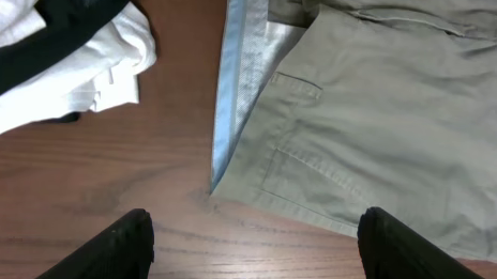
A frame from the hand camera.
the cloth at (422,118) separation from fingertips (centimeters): 31.4
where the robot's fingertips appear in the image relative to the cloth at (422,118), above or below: below
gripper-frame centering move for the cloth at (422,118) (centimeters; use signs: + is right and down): [17.0, 9.9]
